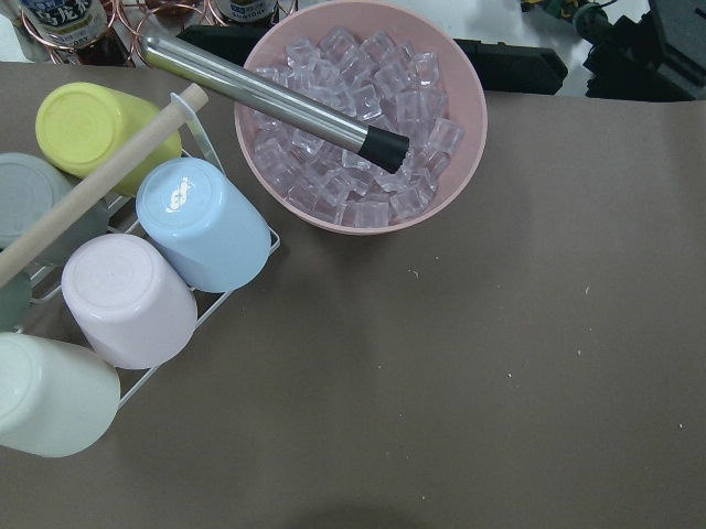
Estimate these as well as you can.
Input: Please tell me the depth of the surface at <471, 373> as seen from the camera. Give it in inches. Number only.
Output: 18.3
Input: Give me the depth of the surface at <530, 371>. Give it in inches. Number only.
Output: 18.5
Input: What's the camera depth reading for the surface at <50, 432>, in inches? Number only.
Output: 12.1
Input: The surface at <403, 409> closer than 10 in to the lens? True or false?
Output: false
